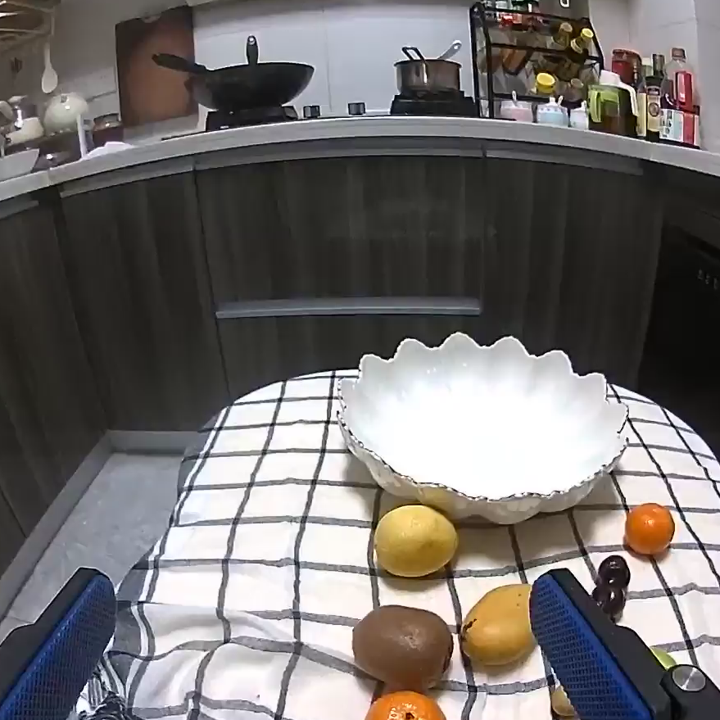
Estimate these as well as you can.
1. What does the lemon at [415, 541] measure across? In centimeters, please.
Roughly 6.4 centimeters
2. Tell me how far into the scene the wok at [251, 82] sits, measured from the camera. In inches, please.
Roughly 37.8 inches
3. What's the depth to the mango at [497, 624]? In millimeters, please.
Roughly 288 millimeters
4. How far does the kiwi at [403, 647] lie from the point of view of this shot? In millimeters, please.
Roughly 270 millimeters
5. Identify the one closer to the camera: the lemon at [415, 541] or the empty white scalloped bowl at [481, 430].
The lemon
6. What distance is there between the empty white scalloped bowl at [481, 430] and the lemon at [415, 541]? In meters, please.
Roughly 0.223 meters
